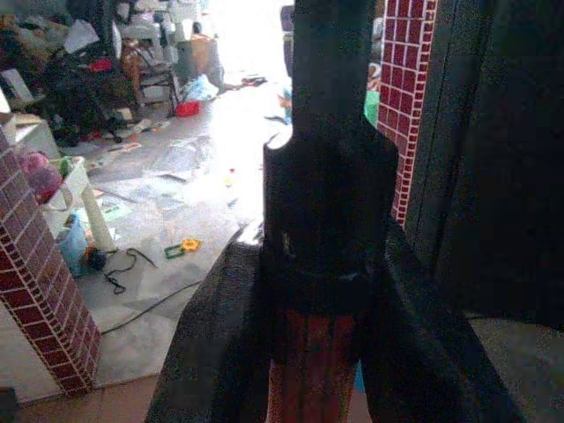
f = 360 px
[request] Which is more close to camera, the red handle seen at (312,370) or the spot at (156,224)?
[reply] The red handle seen at (312,370).
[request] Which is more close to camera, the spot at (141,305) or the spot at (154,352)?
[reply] The spot at (154,352).
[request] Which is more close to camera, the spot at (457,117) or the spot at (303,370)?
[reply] The spot at (303,370).
